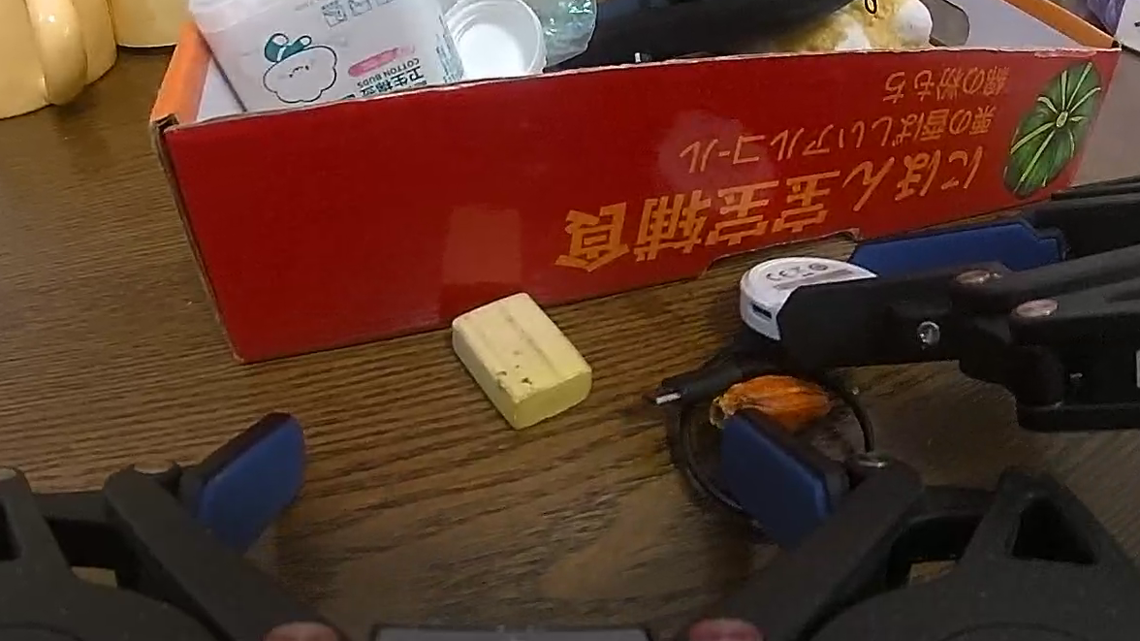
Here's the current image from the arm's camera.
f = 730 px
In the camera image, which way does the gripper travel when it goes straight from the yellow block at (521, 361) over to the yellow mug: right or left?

Left.

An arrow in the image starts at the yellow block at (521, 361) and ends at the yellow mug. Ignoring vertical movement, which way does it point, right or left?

Left.

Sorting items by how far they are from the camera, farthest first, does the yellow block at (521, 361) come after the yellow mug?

Yes.

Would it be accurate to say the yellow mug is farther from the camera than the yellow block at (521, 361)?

Yes.

